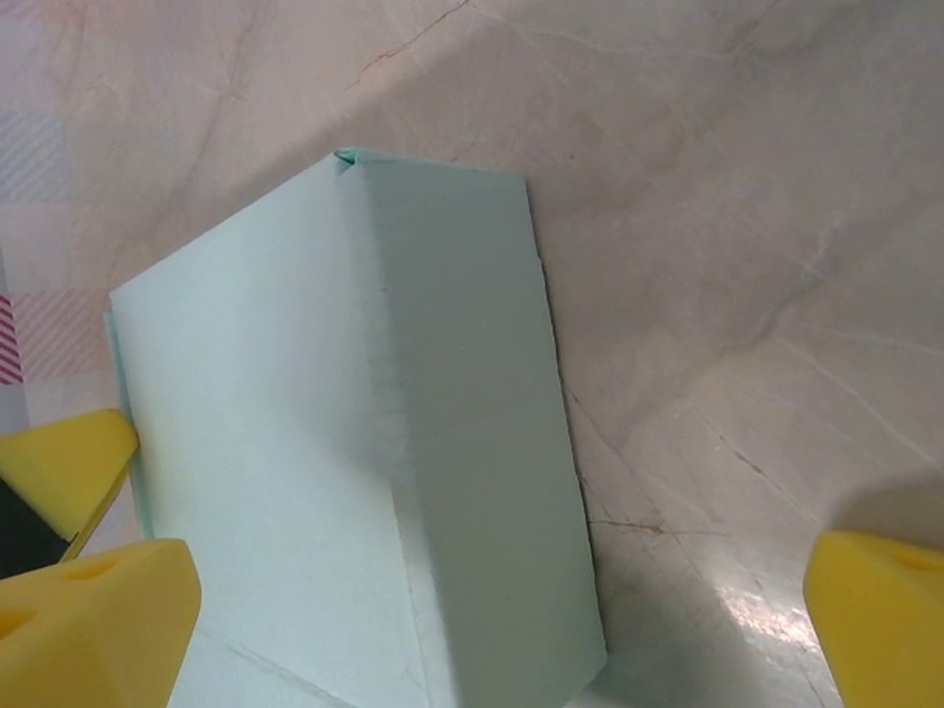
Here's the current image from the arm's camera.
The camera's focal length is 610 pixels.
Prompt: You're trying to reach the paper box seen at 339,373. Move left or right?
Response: Left.

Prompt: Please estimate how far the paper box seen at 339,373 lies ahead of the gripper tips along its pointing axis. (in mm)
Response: 23 mm.

